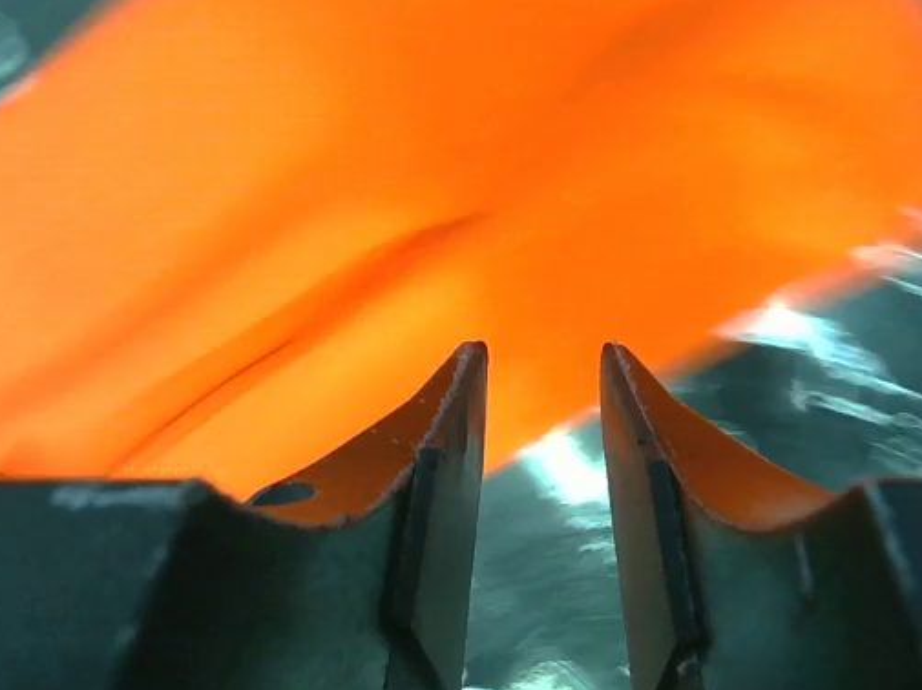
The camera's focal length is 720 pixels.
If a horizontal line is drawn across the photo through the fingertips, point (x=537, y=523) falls below it.
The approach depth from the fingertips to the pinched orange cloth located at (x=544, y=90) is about 113mm.
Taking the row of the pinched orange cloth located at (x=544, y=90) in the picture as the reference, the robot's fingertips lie below it.
